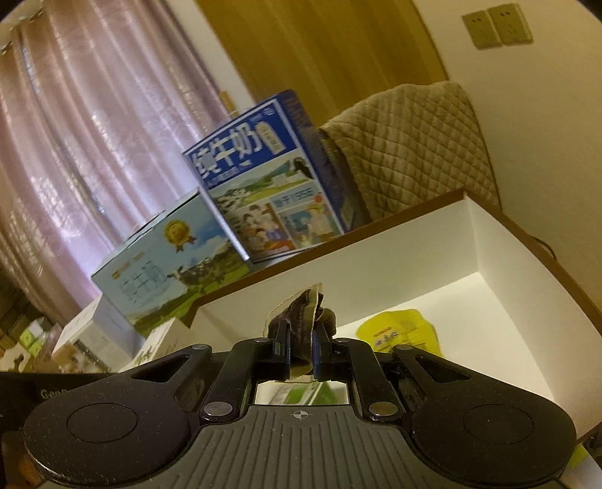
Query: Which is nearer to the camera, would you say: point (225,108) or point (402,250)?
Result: point (402,250)
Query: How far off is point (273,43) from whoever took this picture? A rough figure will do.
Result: roughly 46cm
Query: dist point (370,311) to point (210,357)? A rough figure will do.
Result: roughly 28cm
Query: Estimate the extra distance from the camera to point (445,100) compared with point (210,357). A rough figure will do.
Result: roughly 45cm
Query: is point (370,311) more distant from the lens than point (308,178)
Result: no
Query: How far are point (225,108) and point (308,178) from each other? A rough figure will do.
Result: roughly 100cm
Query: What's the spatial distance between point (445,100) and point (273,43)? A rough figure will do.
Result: roughly 42cm
